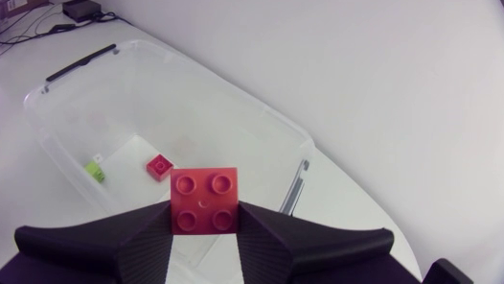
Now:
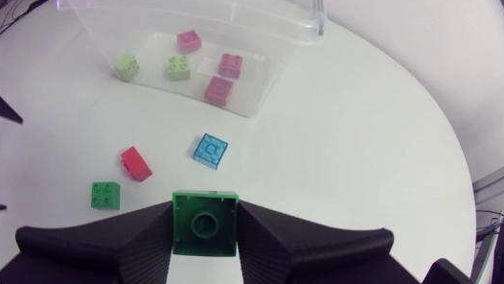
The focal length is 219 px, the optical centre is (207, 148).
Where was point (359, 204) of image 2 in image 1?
out of view
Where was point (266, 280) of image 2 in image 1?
on the gripper
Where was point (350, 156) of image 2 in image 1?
out of view
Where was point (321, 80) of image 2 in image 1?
hidden
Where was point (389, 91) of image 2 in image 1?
hidden
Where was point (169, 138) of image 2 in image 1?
hidden
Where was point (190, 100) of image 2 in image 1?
hidden
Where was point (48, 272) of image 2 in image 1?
on the gripper
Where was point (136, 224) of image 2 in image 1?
on the gripper
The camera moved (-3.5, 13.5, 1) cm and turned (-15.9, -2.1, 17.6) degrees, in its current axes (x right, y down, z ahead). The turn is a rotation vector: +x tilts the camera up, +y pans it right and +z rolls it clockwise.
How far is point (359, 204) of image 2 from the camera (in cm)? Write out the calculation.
Match in image 1: out of view, so can't triangulate
Depth ~ 24.7 cm
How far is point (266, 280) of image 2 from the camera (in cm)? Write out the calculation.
Match in image 1: it moves with the camera, so can't triangulate
Depth ~ 5.4 cm
